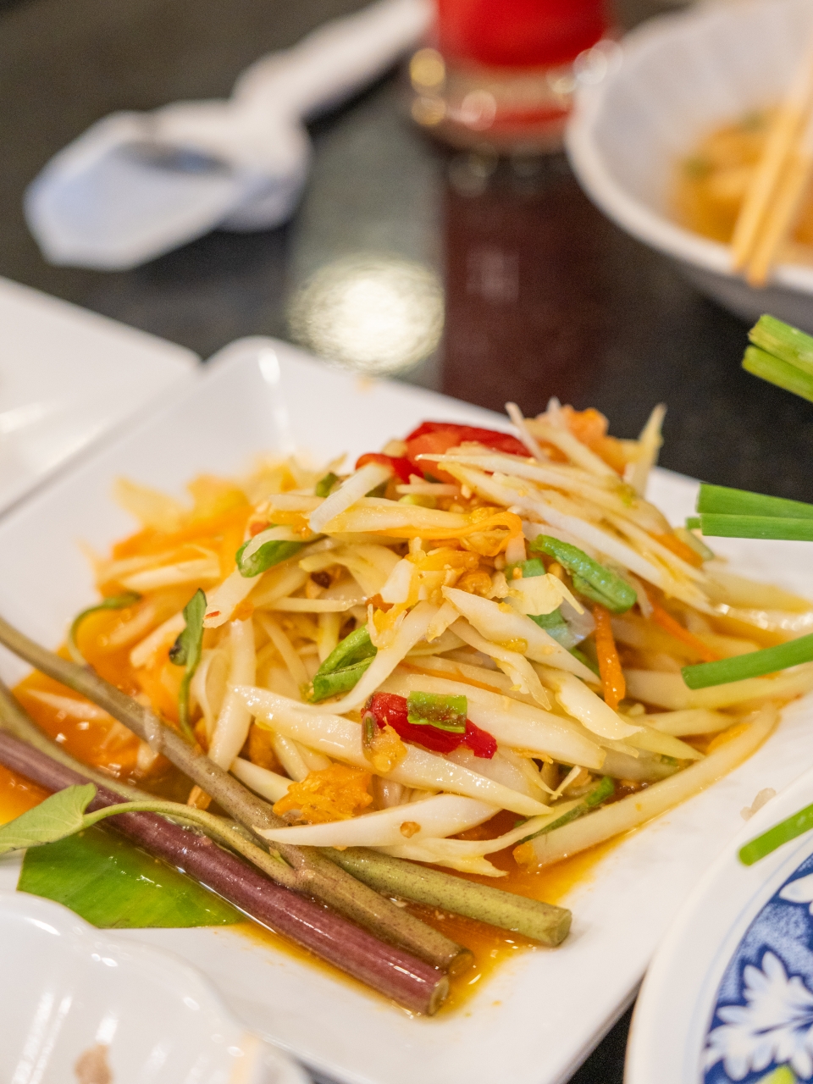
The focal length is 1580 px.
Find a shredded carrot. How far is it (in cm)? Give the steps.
Pixel: (608, 659)
Opposite edges: (596, 603), (614, 710)
Size in pixels = sqrt((614 - 596)^2 + (710 - 603)^2) = 109 px
Real size ≈ 2.7 cm
Distance from the camera = focal length * real size / size in pixels = 1580 * 2.7 / 109 = 39.1 cm
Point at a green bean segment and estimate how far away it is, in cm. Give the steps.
Pixel: (589, 575)
Opposite edges: (537, 535), (631, 606)
Size in pixels = sqrt((631 - 537)^2 + (606 - 535)^2) = 118 px
Real size ≈ 2.9 cm
Distance from the camera = focal length * real size / size in pixels = 1580 * 2.9 / 118 = 38.8 cm
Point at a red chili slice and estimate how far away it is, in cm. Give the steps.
Pixel: (428, 732)
Opposite edges: (366, 707), (494, 752)
Size in pixels = sqrt((494 - 366)^2 + (752 - 707)^2) = 136 px
Real size ≈ 3.2 cm
Distance from the camera = focal length * real size / size in pixels = 1580 * 3.2 / 136 = 37.2 cm
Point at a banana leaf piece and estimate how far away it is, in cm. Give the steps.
Pixel: (119, 883)
Opposite edges: (24, 860), (243, 918)
Size in pixels = sqrt((243 - 24)^2 + (918 - 860)^2) = 227 px
Real size ≈ 5.3 cm
Distance from the camera = focal length * real size / size in pixels = 1580 * 5.3 / 227 = 36.9 cm
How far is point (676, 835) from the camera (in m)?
0.371
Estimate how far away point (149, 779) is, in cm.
40.6
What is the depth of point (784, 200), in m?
0.521
